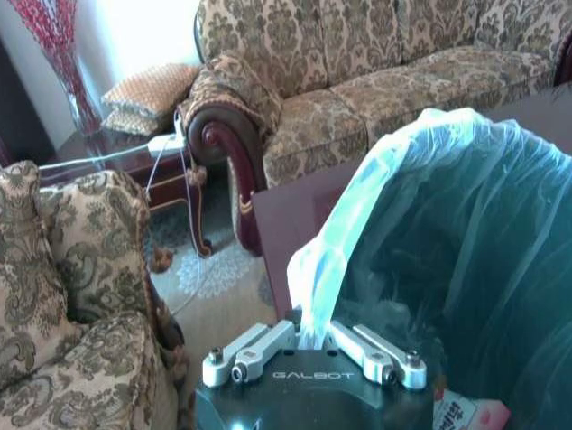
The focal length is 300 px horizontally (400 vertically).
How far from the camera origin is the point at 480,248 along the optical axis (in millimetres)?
280

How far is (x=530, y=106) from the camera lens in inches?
43.95

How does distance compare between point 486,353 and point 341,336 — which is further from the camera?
point 486,353

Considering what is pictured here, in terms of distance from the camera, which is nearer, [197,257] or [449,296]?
[449,296]

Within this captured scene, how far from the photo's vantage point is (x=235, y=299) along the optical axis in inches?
57.18

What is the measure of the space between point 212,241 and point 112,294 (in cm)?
92.3

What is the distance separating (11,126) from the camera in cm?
171.0

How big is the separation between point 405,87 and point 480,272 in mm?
1481

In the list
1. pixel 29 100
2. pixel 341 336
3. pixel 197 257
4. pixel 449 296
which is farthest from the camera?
pixel 29 100

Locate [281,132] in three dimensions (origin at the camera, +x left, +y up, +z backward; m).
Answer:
(0.024, 0.314, -1.486)

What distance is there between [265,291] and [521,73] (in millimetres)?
1583

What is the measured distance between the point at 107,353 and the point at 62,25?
1.71 m

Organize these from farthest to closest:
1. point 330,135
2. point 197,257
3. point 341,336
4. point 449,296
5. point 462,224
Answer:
point 197,257, point 330,135, point 449,296, point 462,224, point 341,336

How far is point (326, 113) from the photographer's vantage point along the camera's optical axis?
153.6 cm

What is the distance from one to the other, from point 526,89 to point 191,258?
6.387 feet

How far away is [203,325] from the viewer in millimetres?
1386

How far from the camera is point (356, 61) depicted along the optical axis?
189.8cm

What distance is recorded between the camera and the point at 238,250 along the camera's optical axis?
168.2 centimetres

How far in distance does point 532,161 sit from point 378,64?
1876 millimetres

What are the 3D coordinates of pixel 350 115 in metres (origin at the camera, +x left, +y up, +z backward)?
(-0.335, 0.388, -1.516)

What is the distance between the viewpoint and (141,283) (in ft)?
2.86

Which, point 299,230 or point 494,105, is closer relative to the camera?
point 299,230

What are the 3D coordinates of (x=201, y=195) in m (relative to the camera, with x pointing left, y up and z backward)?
(0.432, 0.075, -1.505)
